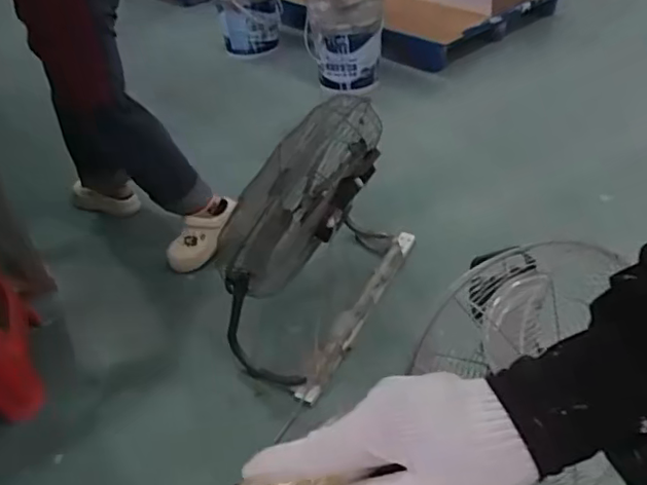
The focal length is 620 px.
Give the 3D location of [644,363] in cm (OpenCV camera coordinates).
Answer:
(16.5, 6.2, 32.3)

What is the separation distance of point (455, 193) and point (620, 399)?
5.872 ft

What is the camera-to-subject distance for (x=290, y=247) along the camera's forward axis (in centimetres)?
150.1

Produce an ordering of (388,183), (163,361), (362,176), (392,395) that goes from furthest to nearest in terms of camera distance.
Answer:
(388,183)
(163,361)
(362,176)
(392,395)

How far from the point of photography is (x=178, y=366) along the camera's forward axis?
145.0 centimetres

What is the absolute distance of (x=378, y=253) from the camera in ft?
6.00

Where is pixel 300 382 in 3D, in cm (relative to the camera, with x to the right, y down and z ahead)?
(-5.0, 31.2, 138.2)

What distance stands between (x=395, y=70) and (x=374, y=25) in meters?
0.32

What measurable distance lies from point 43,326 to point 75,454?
20.32 inches

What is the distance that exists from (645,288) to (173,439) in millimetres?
1160

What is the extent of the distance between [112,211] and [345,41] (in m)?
1.12

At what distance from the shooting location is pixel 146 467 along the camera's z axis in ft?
4.10

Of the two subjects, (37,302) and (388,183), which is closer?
(37,302)

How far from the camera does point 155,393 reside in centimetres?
139.7

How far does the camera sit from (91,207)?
2123 millimetres

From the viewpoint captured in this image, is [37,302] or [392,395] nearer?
[392,395]

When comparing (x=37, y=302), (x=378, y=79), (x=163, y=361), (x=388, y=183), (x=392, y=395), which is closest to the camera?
(x=392, y=395)

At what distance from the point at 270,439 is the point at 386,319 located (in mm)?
535

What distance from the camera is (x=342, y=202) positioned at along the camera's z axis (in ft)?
4.38

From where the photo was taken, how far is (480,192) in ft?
6.86

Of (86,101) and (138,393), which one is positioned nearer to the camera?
(138,393)

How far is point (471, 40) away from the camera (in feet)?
8.71

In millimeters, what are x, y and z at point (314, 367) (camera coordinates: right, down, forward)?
(-21, 280, 1394)
